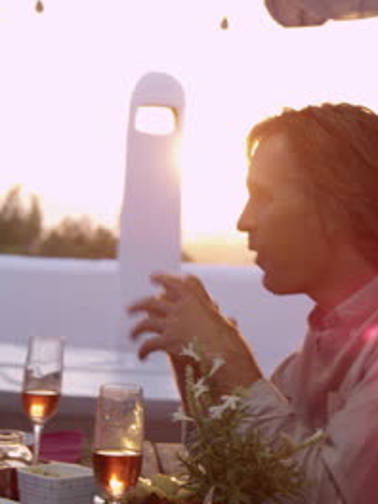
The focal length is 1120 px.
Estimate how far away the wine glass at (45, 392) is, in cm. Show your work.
Edges: (47, 337), (34, 462)
True span ≈ 25.8 cm
Span in pixels = √((47 - 34)² + (462 - 337)²) = 126 px
Distance from the camera = focal length × true span / span in pixels = 1120 × 25.8 / 126 = 229.3 cm
